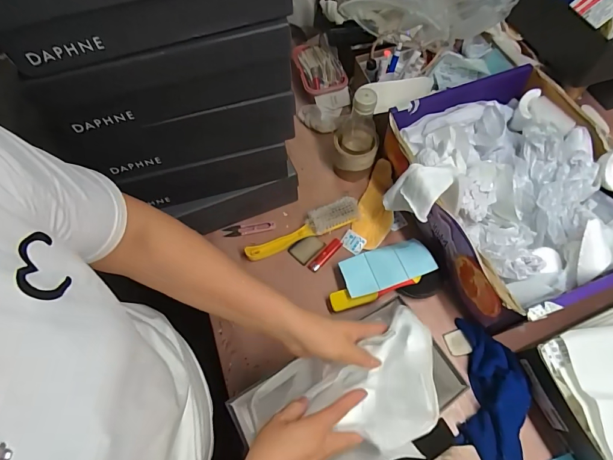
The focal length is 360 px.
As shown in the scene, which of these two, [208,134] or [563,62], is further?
[563,62]

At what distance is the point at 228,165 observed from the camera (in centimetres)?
58.9

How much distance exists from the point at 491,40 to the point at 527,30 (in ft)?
0.23

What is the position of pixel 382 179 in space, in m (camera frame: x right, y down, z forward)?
(0.151, -0.101, 0.722)

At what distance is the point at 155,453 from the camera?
320 mm

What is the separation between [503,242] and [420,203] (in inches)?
5.69

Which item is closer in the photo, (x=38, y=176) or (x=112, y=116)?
(x=38, y=176)

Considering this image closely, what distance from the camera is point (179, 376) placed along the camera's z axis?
403 mm

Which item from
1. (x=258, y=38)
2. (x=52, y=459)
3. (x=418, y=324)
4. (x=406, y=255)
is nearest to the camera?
(x=52, y=459)

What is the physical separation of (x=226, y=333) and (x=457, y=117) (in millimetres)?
573

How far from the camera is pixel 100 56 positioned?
0.38 m

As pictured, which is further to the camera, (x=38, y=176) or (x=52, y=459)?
(x=38, y=176)

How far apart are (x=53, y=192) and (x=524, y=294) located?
0.60 metres

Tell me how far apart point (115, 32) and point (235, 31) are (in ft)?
0.39

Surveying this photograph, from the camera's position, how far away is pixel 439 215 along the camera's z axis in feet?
1.95

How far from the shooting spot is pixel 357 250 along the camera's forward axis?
68.8 centimetres

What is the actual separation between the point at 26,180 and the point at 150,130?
26.5 cm

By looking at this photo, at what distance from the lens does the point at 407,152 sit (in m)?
0.62

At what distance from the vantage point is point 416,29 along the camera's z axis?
2.511ft

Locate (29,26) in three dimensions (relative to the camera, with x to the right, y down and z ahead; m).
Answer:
(-0.258, -0.189, 0.339)

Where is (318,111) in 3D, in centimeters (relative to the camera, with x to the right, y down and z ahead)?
(2.7, -27.3, 84.0)

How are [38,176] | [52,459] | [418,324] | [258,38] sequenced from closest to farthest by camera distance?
[52,459], [38,176], [258,38], [418,324]

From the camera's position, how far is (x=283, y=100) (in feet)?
1.66
